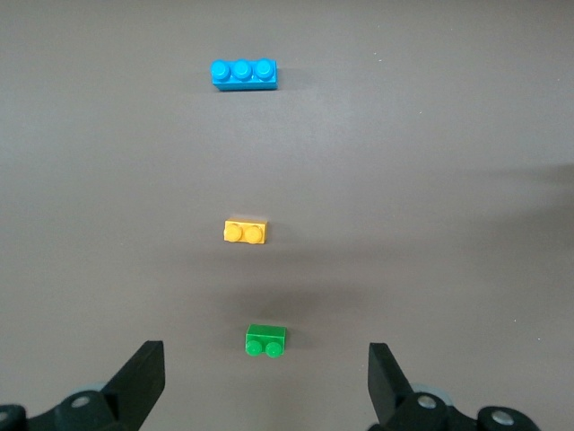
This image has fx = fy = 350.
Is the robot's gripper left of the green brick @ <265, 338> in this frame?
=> no
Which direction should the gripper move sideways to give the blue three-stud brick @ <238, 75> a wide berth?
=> right
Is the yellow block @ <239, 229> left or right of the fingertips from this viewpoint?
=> left
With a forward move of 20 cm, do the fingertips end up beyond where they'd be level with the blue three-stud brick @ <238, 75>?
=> no
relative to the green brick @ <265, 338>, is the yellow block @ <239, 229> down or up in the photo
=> up
